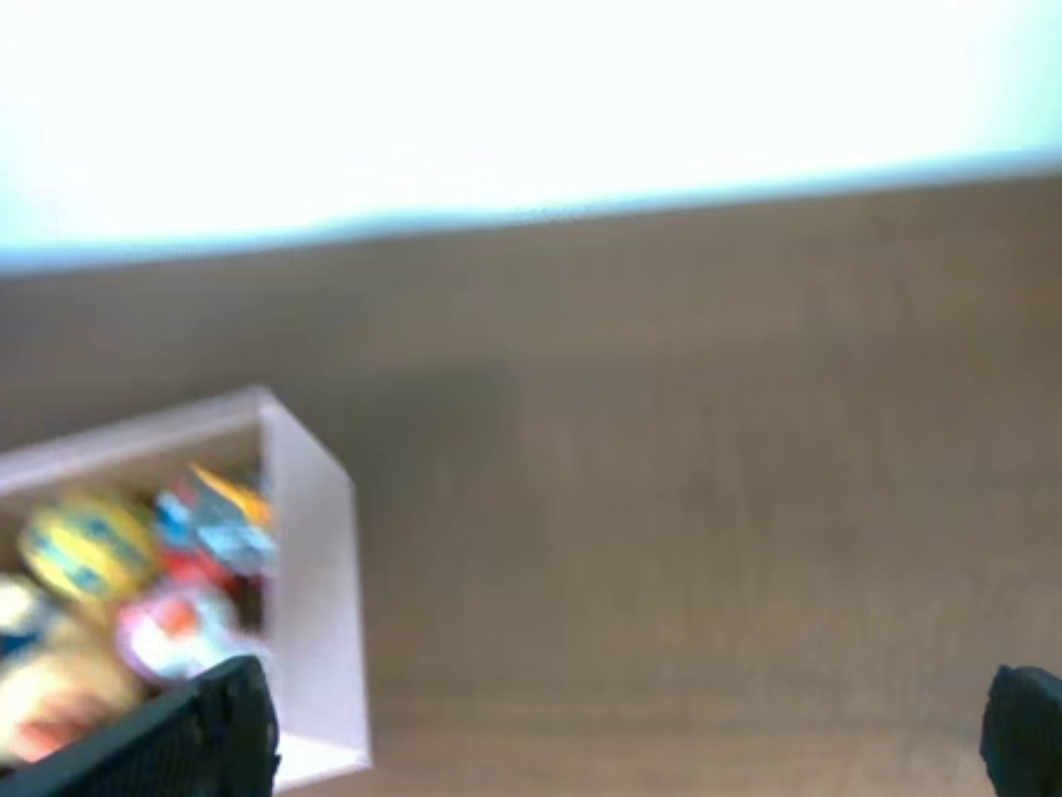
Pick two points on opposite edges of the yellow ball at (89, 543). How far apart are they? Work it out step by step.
Physical span ≈ 6.1 cm
Edge pixels: (89, 494), (89, 600)
Span in pixels = 600 - 494 = 106 px
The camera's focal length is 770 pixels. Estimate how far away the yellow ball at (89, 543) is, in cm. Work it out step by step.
Depth = focal length × physical span / span in pixels = 770 × 6.1 / 106 = 44.3 cm
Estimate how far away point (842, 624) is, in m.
0.43
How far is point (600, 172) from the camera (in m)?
0.60
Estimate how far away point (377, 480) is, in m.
0.52
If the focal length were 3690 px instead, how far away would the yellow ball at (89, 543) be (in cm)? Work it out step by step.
Depth = focal length × physical span / span in pixels = 3690 × 6.1 / 106 = 212.3 cm
